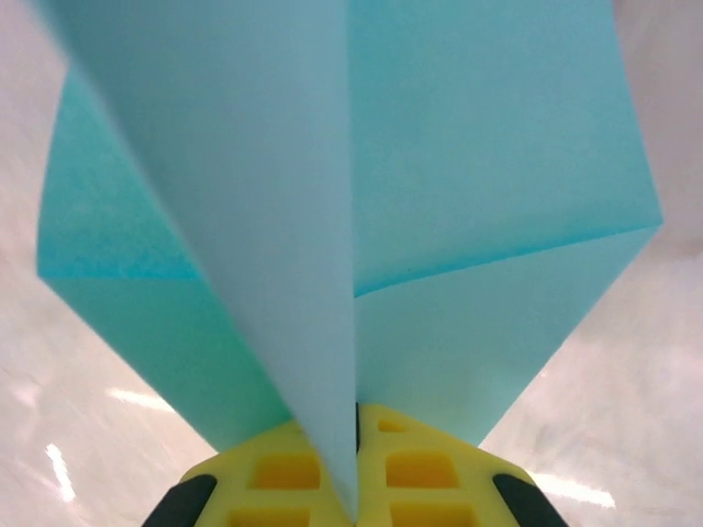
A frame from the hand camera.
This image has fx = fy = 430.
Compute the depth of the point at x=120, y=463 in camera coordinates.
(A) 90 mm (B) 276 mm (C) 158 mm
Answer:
C
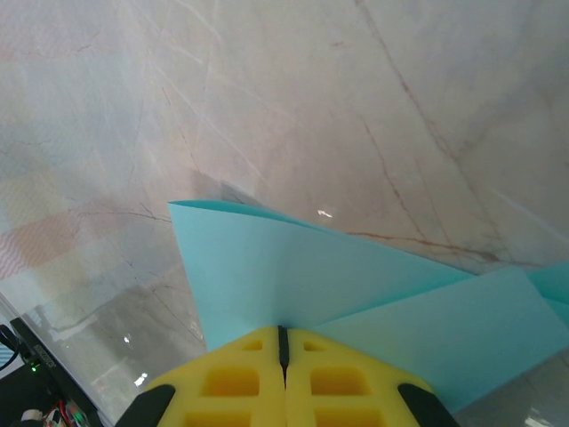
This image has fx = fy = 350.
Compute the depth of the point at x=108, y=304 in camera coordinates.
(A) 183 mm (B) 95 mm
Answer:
A
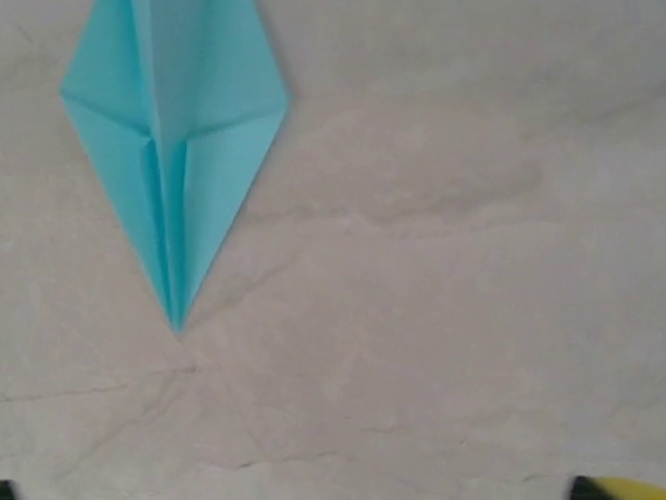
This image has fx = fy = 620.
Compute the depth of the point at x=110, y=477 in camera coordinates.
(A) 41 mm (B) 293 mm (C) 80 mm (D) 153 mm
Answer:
B
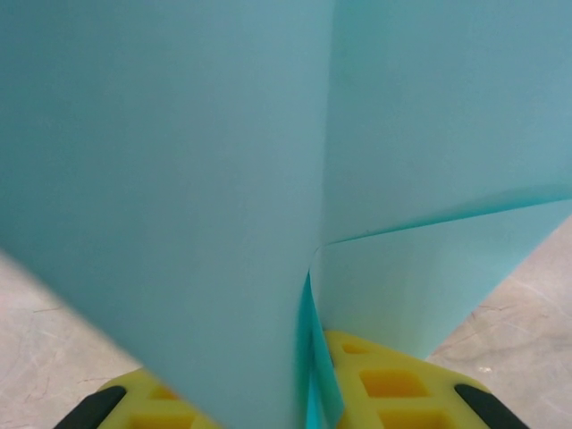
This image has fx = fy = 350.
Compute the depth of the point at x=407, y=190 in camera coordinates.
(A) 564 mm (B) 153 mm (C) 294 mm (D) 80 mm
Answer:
D
